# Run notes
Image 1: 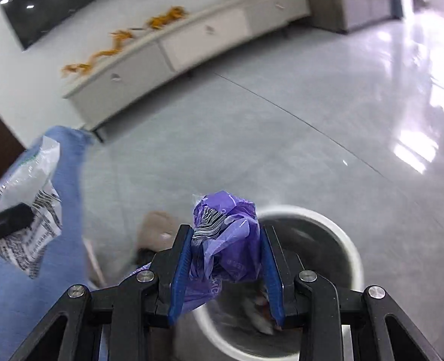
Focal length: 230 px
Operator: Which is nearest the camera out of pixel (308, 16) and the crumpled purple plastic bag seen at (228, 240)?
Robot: The crumpled purple plastic bag seen at (228, 240)
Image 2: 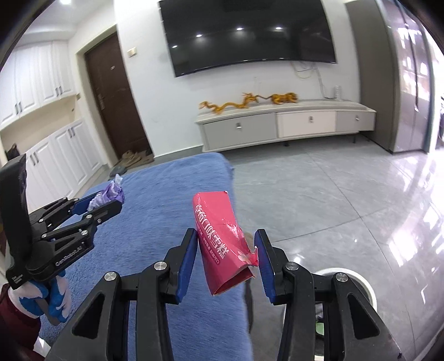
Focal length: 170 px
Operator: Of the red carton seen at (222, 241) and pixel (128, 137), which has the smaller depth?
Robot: The red carton seen at (222, 241)
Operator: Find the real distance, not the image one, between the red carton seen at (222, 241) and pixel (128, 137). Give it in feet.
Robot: 8.7 feet
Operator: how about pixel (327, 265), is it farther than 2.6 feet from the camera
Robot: No
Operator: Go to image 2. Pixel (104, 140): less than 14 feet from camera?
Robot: Yes
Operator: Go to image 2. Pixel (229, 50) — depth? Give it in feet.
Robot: 3.6 feet
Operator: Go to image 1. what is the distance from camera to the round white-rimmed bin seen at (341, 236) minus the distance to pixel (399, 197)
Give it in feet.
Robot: -0.8 feet
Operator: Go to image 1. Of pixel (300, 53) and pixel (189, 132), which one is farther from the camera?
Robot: Pixel (300, 53)
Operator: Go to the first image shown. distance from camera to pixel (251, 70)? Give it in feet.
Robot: 4.2 feet
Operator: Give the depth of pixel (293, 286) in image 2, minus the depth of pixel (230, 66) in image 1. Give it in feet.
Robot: -4.4 feet
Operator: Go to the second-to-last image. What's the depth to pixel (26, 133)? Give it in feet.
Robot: 4.1 feet
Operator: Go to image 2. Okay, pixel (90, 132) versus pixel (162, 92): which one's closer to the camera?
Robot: Pixel (162, 92)
